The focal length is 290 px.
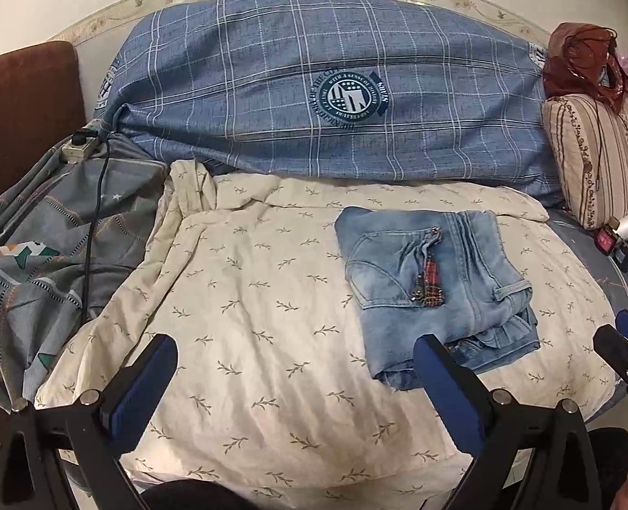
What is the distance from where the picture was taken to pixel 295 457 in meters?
0.20

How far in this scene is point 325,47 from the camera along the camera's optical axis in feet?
1.52

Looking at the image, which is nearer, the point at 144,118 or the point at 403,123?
the point at 144,118

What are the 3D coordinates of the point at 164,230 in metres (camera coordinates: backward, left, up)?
(-0.423, 0.245, 0.041)

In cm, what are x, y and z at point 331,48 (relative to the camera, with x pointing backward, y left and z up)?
(-46.5, -4.4, 41.5)

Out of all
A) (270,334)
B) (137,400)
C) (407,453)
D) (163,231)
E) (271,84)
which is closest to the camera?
(137,400)

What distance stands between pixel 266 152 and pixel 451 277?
1.286 ft

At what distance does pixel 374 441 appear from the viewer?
213 millimetres

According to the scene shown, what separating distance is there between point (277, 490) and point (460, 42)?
82.3cm

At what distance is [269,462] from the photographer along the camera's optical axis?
0.649 ft

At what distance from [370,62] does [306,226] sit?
1.237 ft

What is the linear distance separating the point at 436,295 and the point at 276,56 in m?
0.52

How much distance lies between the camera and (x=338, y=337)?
0.29 m

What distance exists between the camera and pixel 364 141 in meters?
0.53

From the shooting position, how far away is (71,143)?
399 mm

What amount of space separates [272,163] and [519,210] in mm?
505

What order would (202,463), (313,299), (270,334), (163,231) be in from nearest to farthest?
(202,463)
(270,334)
(313,299)
(163,231)

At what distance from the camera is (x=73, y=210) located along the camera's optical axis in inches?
11.99

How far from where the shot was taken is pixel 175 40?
0.42 m

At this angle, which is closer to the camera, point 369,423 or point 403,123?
point 369,423

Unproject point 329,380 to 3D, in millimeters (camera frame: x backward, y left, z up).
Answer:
(-256, -16, -121)

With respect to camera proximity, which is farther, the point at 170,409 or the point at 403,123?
the point at 403,123

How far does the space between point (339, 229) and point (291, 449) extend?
266 millimetres
